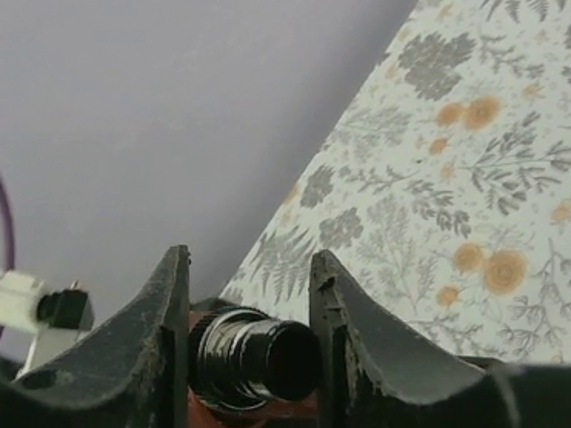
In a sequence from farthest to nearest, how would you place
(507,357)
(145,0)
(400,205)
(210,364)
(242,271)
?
1. (242,271)
2. (145,0)
3. (400,205)
4. (507,357)
5. (210,364)

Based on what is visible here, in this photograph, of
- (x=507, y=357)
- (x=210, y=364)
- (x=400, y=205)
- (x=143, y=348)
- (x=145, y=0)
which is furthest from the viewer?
(x=145, y=0)

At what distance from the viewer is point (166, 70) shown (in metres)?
0.744

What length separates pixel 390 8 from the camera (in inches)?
33.39

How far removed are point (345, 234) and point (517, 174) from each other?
20.7cm

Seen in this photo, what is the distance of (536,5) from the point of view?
622mm

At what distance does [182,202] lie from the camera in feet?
2.678

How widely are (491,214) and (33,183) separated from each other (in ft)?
1.719

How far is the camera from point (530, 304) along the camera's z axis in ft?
1.579

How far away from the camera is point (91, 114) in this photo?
2.374 ft

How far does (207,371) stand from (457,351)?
0.423 metres

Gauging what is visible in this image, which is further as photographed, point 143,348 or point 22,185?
point 22,185

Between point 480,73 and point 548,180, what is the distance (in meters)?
0.171

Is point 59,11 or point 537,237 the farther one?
point 59,11

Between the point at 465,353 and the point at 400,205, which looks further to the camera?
the point at 400,205

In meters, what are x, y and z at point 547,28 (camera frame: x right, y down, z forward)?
(0.259, -0.184, 0.595)

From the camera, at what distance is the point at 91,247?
0.783 metres

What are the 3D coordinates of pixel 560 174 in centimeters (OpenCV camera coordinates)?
(23.2, -3.3, 51.3)

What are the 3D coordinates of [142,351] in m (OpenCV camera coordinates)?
(-0.021, 0.020, 0.087)

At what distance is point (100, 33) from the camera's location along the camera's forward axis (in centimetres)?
69.5

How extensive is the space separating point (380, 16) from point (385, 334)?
0.816m

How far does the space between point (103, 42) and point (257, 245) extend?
0.322 metres

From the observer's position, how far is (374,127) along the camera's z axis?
733mm
